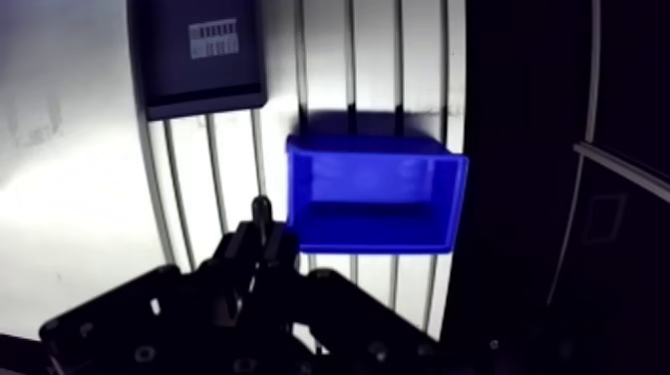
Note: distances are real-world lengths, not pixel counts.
For the log: distance between point [346, 190] and point [237, 84]? About 6.4 inches
Tell me how far into the scene point [556, 159] sits, measured from the camera. About 55.7 inches
How far is point [556, 159] located from point [394, 17]? About 54.4 inches
Of point [34, 328] and point [237, 84], which has the smaller depth? Point [237, 84]
